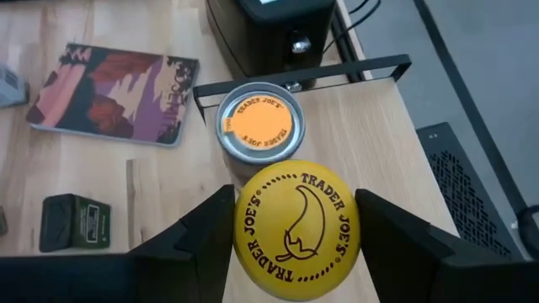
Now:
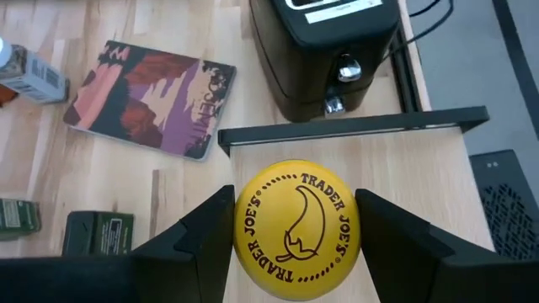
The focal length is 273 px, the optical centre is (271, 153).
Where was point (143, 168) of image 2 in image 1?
[116, 160]
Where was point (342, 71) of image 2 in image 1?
[294, 44]
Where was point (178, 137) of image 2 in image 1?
[150, 126]
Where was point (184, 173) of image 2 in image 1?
[157, 160]
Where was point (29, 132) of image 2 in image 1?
out of view
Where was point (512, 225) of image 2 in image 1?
[455, 185]
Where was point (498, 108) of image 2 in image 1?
[437, 99]
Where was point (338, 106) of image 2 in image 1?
[296, 84]
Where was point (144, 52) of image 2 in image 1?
[106, 52]
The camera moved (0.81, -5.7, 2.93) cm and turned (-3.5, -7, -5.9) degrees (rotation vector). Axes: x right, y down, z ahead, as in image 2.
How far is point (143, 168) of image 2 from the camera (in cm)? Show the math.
Same point in image 1: (116, 160)
Lens distortion: small
Without the rotation = (116, 160) rotated by (3.5, 7, 5.9) degrees = (158, 130)
Parallax in y = 130 - 168 = -38 px
Pixels from centre = 130 - 153 = -23 px
Depth = (focal length * move down - pixels from centre * move ahead) / parallax = (273 * (-5.7) - (-23) * 2.93) / (-38) = (-1556.1 - (-67.39)) / (-38) = -1488.71 / (-38) = 39.2 cm
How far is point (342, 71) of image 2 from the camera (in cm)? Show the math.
Same point in image 1: (294, 44)
Lens distortion: small
Without the rotation = (294, 44) rotated by (3.5, 7, 5.9) degrees = (342, 27)
Parallax in y = 27 - 71 = -44 px
Pixels from centre = 27 - 153 = -126 px
Depth = (focal length * move down - pixels from centre * move ahead) / parallax = (273 * (-5.7) - (-126) * 2.93) / (-44) = (-1556.1 - (-369.18)) / (-44) = -1186.92 / (-44) = 27.0 cm
